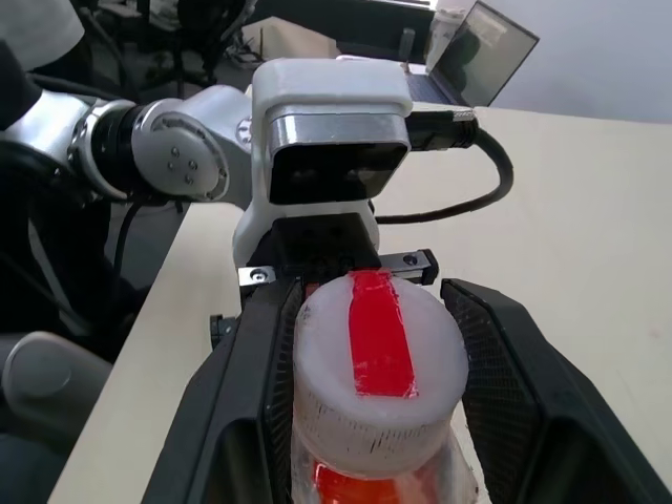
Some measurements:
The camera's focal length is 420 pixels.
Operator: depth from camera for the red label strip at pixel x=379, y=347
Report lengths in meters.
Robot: Somewhere near 0.081 meters.
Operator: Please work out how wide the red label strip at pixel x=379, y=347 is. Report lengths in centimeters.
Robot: 1.1 centimeters
